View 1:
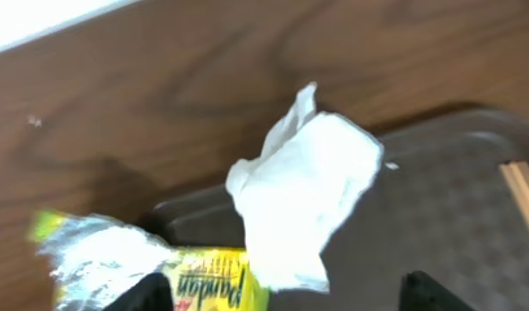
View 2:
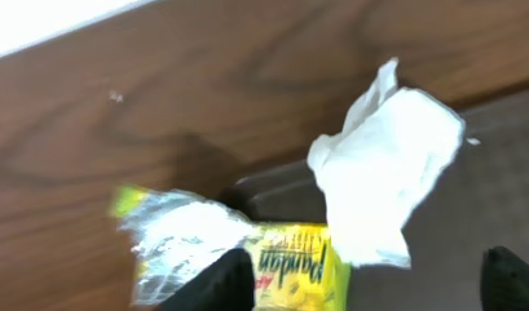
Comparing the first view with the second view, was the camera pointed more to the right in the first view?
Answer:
Yes
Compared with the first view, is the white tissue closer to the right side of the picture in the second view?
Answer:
Yes
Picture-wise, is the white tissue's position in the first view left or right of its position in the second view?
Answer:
Left
